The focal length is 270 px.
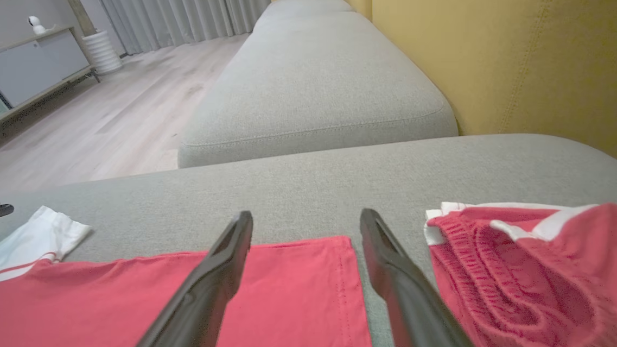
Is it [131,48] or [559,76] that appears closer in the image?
[559,76]

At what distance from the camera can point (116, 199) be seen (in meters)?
0.33

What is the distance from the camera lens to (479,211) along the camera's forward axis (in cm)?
19.2

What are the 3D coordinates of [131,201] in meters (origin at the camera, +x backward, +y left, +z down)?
(-0.315, 0.214, 0.033)

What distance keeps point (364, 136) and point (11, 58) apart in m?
2.59

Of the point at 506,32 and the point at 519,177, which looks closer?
the point at 519,177

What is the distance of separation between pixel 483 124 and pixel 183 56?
302.5 centimetres

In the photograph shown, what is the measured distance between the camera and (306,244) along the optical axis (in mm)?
216

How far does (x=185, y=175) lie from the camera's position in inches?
14.24

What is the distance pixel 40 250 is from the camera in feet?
0.85

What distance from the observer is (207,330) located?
6.3 centimetres

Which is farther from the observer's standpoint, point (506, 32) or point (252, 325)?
point (506, 32)

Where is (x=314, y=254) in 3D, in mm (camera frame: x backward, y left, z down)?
(-207, -5, 64)

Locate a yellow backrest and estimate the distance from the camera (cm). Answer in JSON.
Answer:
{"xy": [525, 51], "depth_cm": 37.7}

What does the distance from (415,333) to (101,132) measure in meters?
1.95

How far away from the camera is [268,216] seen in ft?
0.83

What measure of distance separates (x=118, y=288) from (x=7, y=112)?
7.977ft

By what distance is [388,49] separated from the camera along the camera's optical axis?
2.412 feet
